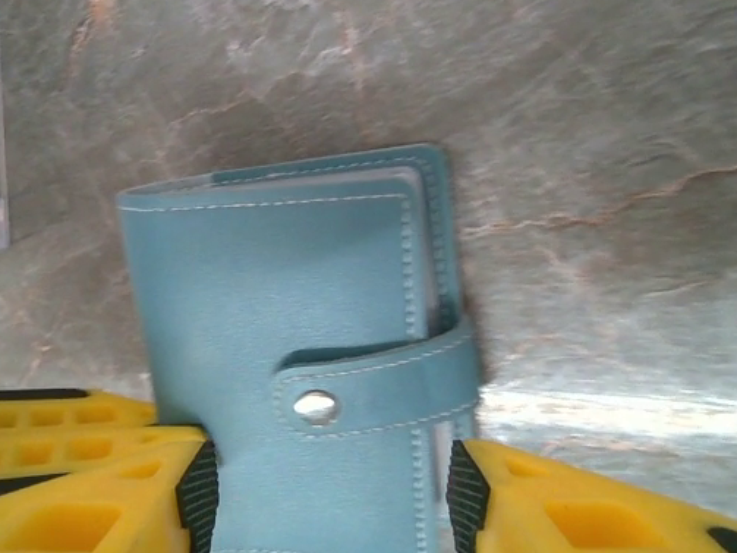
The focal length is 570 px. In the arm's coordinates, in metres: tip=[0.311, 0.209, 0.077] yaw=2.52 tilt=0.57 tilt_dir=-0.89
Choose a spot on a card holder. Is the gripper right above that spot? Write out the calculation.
Card holder: pixel (309, 330)
Spot straight below the gripper: (439, 349)
Offset right in the picture ≈ -0.028 m
Offset up in the picture ≈ 0.002 m
Picture right, in the arm's axes = (cos(yaw), sin(yaw)) = (cos(2.52), sin(2.52)) = (-0.813, 0.582)
Picture up, in the arm's axes = (-sin(yaw), cos(yaw)) = (-0.582, -0.813)
Move = offset right · picture right + offset up · picture up = -0.028 · (-0.813, 0.582) + 0.002 · (-0.582, -0.813) = (0.022, -0.018) m
Target = tip + move = (0.311, 0.209) + (0.022, -0.018) = (0.333, 0.191) m
Length of the move = √(0.022² + (-0.018)²) = 0.028 m
Lined up (within 0.02 m)? 0.028 ≥ 0.02, so no
